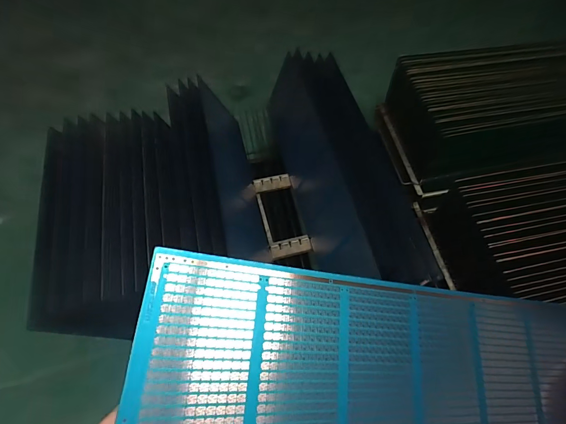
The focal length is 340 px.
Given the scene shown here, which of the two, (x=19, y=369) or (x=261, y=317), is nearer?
(x=261, y=317)

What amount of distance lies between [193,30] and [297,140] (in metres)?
1.340

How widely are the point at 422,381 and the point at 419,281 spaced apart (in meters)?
0.163

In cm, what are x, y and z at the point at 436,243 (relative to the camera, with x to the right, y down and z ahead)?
(40.4, 8.4, 86.1)

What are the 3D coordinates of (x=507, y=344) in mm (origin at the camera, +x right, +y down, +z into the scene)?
(266, 158, 382)

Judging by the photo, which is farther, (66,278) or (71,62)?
(71,62)

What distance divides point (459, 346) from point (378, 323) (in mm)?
103

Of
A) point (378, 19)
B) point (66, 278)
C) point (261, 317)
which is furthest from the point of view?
point (378, 19)

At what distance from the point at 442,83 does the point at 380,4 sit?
88.1cm

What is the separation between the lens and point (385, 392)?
1.023 ft

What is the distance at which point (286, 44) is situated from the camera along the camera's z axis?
1761 mm

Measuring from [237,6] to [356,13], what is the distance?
1.940 feet

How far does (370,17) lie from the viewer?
1.604 metres

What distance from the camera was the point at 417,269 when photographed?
468 mm

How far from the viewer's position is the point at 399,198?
0.544m

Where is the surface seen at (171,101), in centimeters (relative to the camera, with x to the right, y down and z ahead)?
(-19.3, -19.6, 62.7)

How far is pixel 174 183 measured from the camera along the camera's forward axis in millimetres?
516

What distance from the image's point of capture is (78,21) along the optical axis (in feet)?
5.369

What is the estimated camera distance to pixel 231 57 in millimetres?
1807

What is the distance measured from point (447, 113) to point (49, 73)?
5.428 feet

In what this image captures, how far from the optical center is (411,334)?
33.7cm

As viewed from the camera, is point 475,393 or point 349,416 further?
point 475,393

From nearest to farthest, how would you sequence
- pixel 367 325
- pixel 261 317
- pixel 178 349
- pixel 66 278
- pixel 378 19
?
pixel 178 349
pixel 261 317
pixel 367 325
pixel 66 278
pixel 378 19
